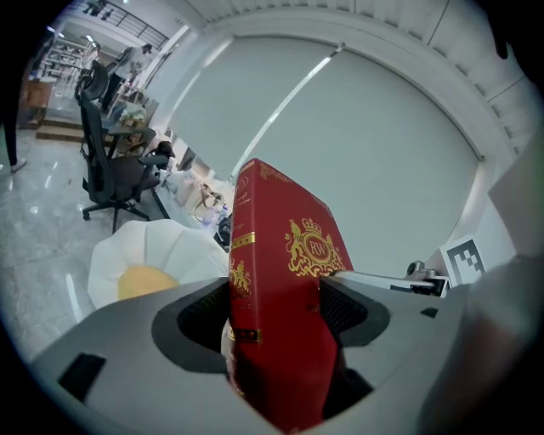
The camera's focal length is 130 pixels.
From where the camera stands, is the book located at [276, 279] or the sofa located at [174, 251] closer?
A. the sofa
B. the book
B. the book
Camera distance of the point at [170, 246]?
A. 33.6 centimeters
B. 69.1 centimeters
B. 69.1 centimeters
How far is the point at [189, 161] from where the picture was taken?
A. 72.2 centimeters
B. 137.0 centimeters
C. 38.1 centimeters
B. 137.0 centimeters
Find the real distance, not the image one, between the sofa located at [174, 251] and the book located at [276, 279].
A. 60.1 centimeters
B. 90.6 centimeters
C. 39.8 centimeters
B. 90.6 centimeters
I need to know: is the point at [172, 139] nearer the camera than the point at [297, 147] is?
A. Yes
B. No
B. No
